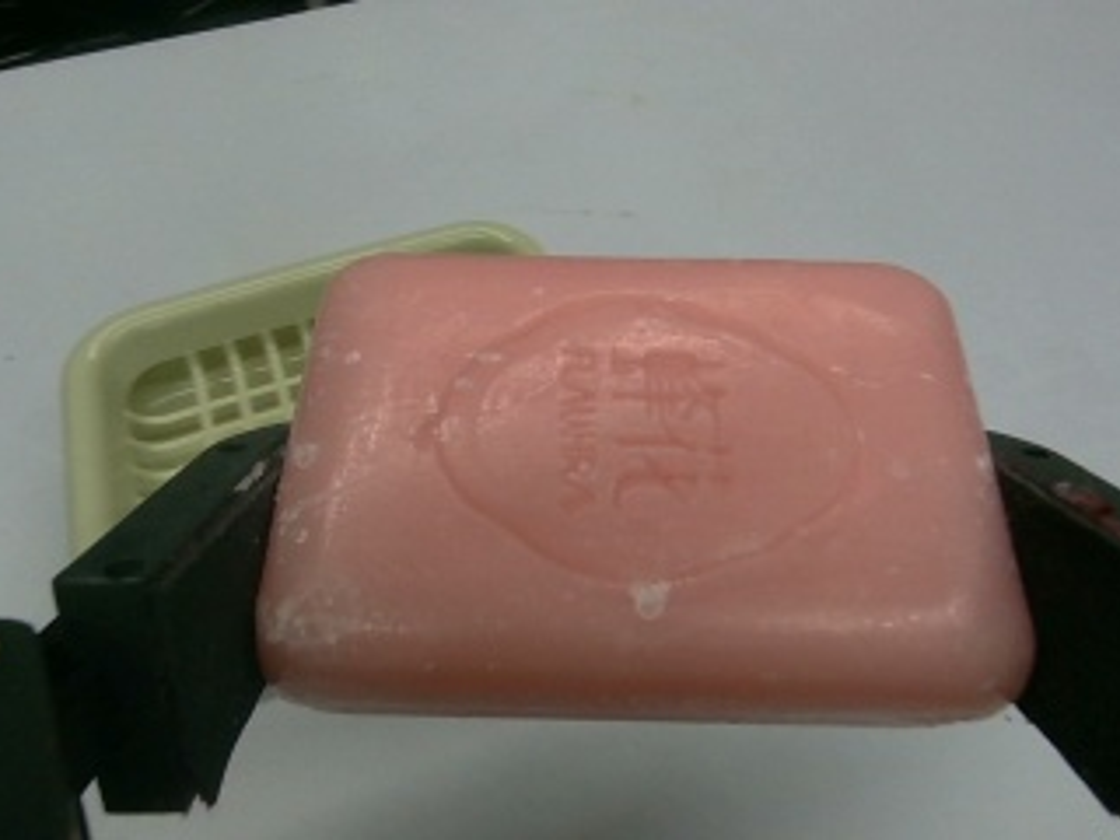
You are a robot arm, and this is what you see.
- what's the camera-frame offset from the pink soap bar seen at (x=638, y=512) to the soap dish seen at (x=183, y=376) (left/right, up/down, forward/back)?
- left: 10.2 centimetres, up: 2.0 centimetres, forward: 12.3 centimetres
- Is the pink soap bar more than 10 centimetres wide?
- no
